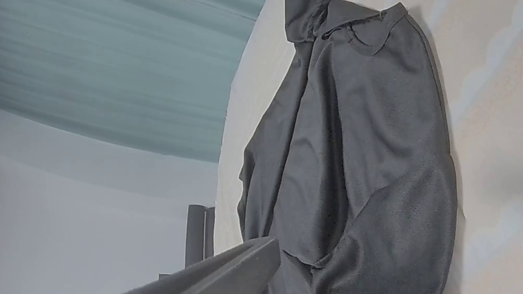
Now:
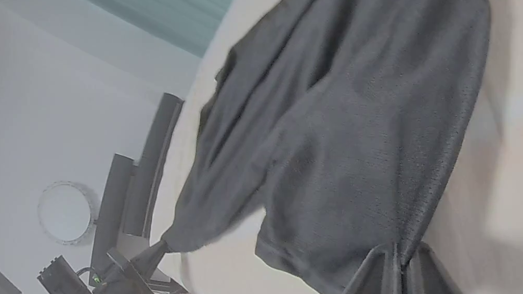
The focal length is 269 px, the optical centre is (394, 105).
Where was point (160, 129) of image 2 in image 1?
[195, 239]
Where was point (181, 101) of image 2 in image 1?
[209, 208]
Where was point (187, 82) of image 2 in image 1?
[210, 189]
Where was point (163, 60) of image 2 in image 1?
[179, 175]
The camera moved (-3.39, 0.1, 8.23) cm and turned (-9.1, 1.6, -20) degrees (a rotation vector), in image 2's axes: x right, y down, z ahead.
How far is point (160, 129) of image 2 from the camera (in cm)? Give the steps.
In image 1: (195, 239)
Lens distortion: too large to triangulate
Estimated depth ≈ 180.4 cm
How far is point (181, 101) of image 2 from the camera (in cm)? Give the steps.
In image 1: (209, 208)
Lens distortion: too large to triangulate
Estimated depth ≈ 200.6 cm
